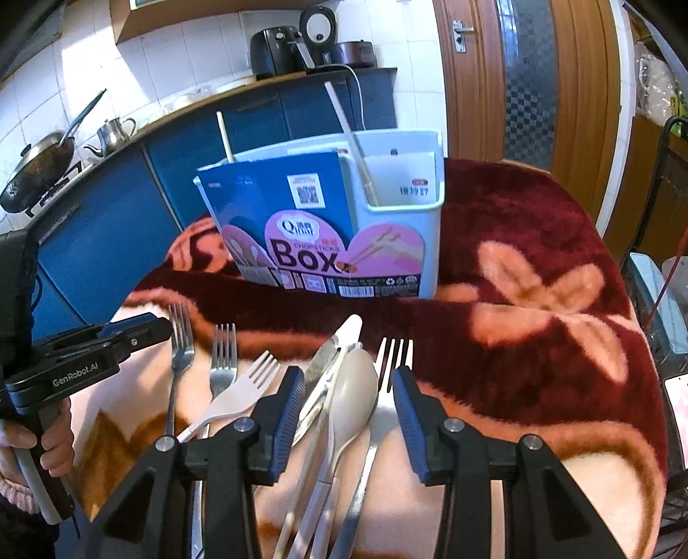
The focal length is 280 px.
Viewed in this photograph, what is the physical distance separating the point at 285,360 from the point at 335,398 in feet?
0.191

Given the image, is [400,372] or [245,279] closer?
[400,372]

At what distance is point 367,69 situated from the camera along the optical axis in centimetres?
98.9

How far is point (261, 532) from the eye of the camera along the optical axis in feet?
0.309

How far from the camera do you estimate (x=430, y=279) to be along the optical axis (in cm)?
19.7

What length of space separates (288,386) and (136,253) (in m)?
0.704

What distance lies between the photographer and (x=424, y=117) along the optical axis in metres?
1.230

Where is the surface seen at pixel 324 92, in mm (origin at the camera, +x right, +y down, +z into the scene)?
(-75, -724, 878)

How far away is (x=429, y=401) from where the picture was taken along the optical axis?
0.286 ft

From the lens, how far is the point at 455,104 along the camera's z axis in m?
1.059

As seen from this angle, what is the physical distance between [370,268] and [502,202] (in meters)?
0.218

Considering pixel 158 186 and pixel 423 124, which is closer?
pixel 158 186

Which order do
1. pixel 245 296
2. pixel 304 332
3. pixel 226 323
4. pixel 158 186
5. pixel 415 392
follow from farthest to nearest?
pixel 158 186 → pixel 245 296 → pixel 226 323 → pixel 304 332 → pixel 415 392

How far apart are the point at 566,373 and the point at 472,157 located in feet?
4.505

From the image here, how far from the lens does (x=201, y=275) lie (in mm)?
273

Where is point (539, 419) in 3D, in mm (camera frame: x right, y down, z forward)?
(114, 78, 113)

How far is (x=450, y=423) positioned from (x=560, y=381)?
118 millimetres

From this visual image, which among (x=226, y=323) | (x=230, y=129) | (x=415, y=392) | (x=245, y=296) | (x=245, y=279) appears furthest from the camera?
(x=230, y=129)

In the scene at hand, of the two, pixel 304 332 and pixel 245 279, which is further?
pixel 245 279

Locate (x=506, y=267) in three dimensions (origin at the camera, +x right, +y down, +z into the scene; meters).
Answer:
(0.146, -0.014, 0.217)

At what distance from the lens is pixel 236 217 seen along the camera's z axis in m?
0.194

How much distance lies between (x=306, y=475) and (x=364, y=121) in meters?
1.313

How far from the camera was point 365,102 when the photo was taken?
1.079 metres
